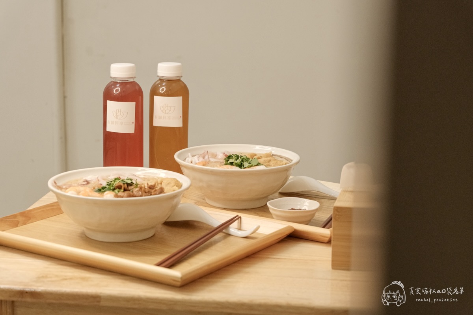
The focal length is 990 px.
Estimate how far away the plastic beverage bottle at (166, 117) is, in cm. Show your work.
Opposite edges: (169, 62), (168, 170)
True size across the view: about 17.9 cm
Size in the image = sqrt((169 - 168)^2 + (170 - 62)^2) = 108 px
Depth = focal length * true size / size in the image = 990 * 17.9 / 108 = 164.1 cm
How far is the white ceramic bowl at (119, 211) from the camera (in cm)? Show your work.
Opposite edges: (48, 184), (190, 184)
True size across the view: about 19.3 cm
Size in the image = 190 - 48 = 142 px
Depth = focal length * true size / size in the image = 990 * 19.3 / 142 = 134.6 cm
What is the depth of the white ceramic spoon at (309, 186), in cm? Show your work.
Opposite edges: (281, 188), (339, 193)
True size across the view: about 9.3 cm
Size in the image = sqrt((339 - 281)^2 + (193 - 188)^2) = 58 px
Depth = focal length * true size / size in the image = 990 * 9.3 / 58 = 158.7 cm
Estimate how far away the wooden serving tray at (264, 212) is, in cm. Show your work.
Opposite edges: (185, 192), (331, 213)
True size across the view: about 22.5 cm
Size in the image = sqrt((331 - 185)^2 + (213 - 192)^2) = 148 px
Depth = focal length * true size / size in the image = 990 * 22.5 / 148 = 150.5 cm
